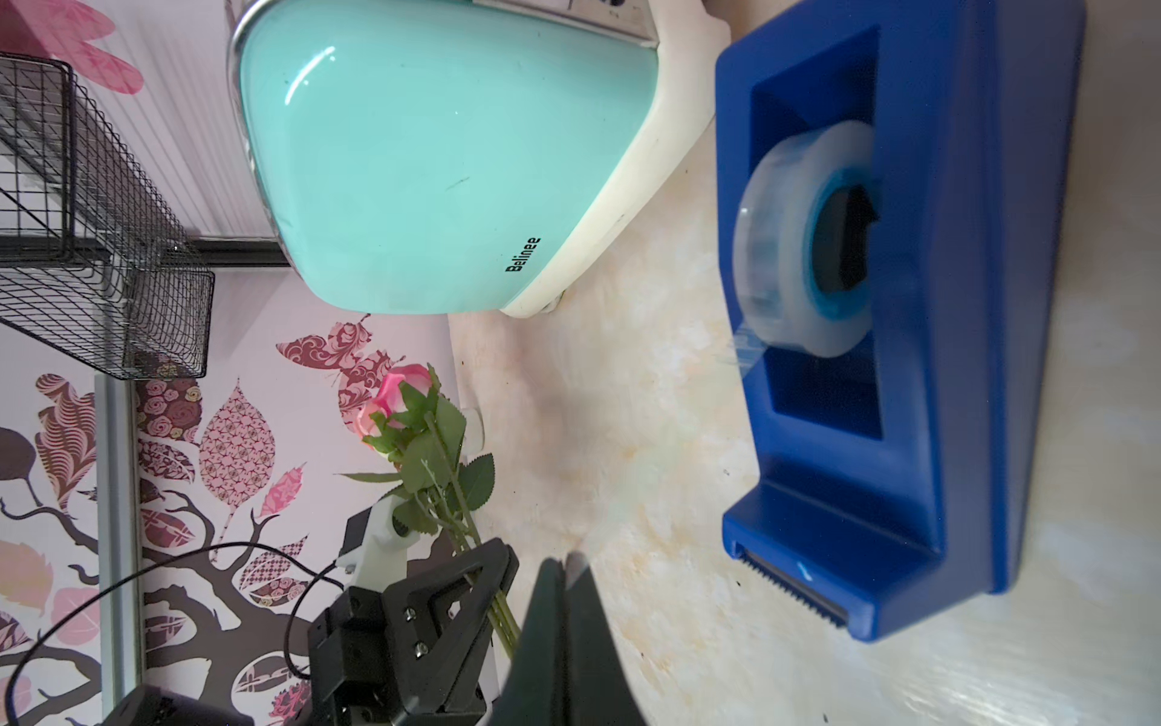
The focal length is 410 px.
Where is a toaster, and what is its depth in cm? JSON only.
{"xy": [441, 156], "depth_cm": 17.1}
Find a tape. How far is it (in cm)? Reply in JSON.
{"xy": [799, 238], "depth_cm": 9.3}
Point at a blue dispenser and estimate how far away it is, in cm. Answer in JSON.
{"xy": [973, 315], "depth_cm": 8.6}
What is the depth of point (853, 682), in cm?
16.5
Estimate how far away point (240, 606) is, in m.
0.569
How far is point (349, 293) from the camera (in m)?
0.272
